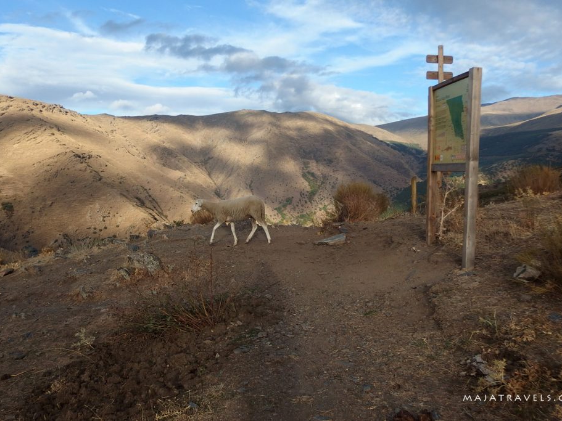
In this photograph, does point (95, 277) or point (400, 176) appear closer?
point (95, 277)

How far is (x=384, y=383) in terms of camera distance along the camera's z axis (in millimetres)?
3264

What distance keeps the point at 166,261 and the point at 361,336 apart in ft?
17.6

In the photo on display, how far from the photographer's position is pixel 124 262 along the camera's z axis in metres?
8.18

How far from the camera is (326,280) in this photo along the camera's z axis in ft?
21.6

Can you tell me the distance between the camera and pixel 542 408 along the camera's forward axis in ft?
8.23

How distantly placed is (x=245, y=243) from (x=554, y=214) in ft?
22.8

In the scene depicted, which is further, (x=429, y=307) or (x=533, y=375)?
(x=429, y=307)

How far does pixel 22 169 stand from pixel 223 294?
108 ft

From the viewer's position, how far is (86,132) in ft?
144

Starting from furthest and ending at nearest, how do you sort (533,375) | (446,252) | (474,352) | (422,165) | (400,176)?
(422,165) > (400,176) > (446,252) > (474,352) > (533,375)

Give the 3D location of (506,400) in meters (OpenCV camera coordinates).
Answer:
(1.79, 1.51, 2.72)

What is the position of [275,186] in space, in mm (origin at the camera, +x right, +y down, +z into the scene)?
(-782, -3564, 52163)

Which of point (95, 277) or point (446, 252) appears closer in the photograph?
point (446, 252)

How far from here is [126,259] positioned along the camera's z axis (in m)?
8.24

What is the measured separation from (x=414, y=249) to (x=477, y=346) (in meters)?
3.61

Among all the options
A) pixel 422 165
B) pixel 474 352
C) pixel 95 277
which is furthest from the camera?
pixel 422 165

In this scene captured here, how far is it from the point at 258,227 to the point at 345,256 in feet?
14.3

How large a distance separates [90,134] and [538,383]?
164ft

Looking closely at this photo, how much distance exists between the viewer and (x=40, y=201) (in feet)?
90.2

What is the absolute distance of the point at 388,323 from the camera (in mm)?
4504

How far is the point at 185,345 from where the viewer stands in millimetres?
4436

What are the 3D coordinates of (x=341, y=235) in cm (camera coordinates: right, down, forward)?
(155, 63, 892)
